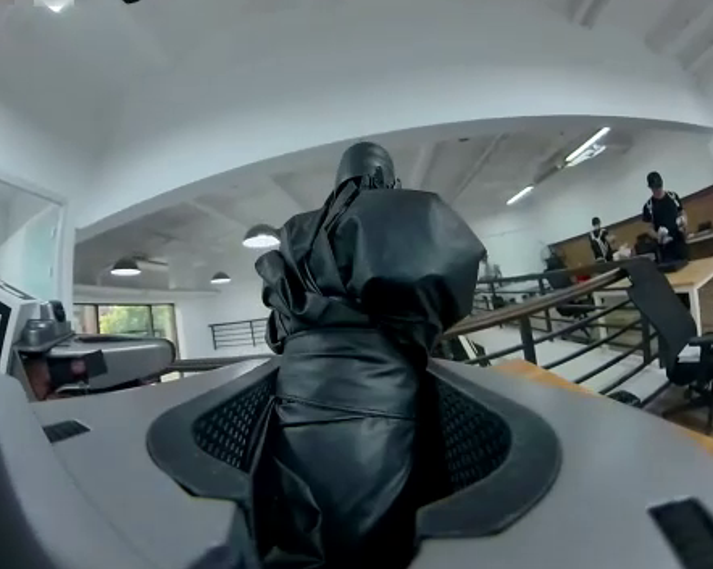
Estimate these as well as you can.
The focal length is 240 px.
### Work out how far pixel (328, 89) is from the camera's viewpoint.
It's about 1.37 m away.

### Work out how far pixel (191, 208) is from the camera's viewpoint.
It's about 4.61 m away.

### Work out how far pixel (429, 58) is from the camera's viewpoint.
It's about 1.32 m away.

### Work out how far pixel (534, 57) is from the camera's viewpoint.
It's about 1.25 m away.

### Work out how far pixel (178, 197) is from the camera's viewpoint.
It's about 1.56 m away.

### Work out how far pixel (331, 13) is from the camera's viewpoint.
It's about 1.38 m away.

### What is the depth value of pixel (144, 166)?
About 1.50 m.

### In three-dimensional space, how far apart are pixel (534, 57) and pixel (429, 58)?
They're about 1.04 m apart.

